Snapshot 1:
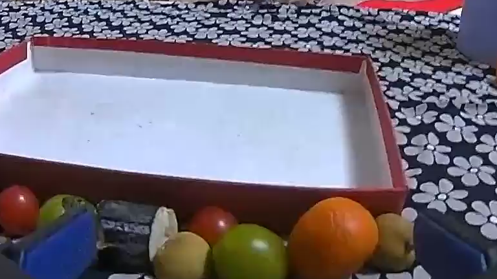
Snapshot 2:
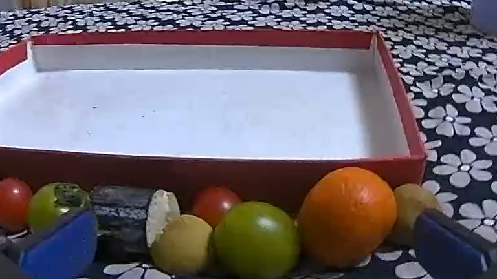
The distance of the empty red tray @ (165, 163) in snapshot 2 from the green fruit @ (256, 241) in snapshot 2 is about 7 centimeters.
